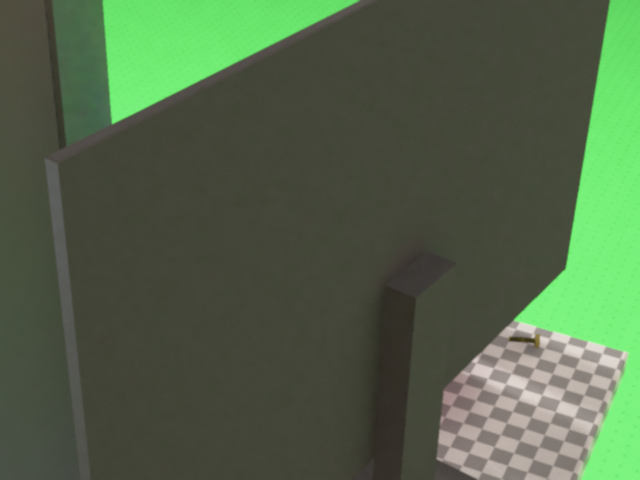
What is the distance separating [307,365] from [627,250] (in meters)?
2.054

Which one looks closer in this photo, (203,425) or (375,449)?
(203,425)

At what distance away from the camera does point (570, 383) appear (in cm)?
118.2

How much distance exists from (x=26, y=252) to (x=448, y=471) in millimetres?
522

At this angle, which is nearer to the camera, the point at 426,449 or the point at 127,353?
the point at 127,353

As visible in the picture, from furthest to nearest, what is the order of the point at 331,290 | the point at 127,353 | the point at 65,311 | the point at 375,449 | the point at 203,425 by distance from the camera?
the point at 375,449 → the point at 331,290 → the point at 203,425 → the point at 127,353 → the point at 65,311

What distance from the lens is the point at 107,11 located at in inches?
150.61

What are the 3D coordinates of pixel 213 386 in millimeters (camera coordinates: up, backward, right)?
(-84, -686, -61)

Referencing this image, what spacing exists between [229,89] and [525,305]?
55.0 cm

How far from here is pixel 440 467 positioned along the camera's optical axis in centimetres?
106.2

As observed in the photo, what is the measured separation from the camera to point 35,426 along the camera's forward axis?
0.729m

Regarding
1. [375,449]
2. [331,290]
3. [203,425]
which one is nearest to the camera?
[203,425]

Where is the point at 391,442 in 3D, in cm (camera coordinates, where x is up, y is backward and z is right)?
(-15.1, -89.1, 5.3)

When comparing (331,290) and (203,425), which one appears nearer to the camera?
(203,425)

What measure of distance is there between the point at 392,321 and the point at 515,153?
0.194m

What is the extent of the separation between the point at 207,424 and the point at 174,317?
93 mm

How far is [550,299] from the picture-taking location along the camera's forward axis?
8.300ft

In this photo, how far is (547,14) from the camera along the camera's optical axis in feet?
2.952

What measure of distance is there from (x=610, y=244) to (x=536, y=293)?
1.690 meters

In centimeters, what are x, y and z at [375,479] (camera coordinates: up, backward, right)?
(-18.5, -92.0, 4.3)

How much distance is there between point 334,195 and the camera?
0.727m

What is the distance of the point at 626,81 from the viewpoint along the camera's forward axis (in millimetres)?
3475

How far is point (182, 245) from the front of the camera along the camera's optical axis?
61.5 centimetres
